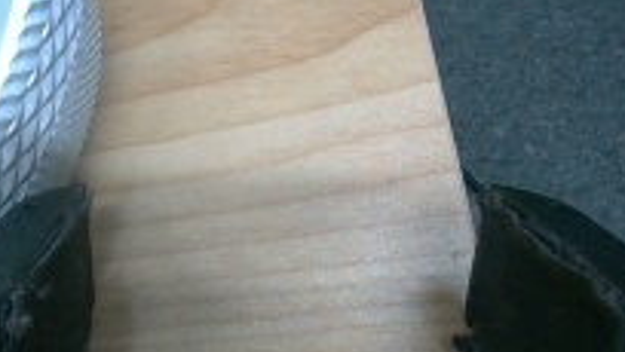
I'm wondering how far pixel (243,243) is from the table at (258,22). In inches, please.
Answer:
About 2 inches
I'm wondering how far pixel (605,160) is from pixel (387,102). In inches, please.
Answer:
About 32 inches
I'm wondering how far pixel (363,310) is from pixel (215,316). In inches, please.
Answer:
About 1 inch
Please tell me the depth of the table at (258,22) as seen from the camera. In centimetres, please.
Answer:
About 14 centimetres
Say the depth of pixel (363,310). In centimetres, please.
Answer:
About 11 centimetres
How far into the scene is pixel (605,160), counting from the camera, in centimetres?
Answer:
About 87 centimetres
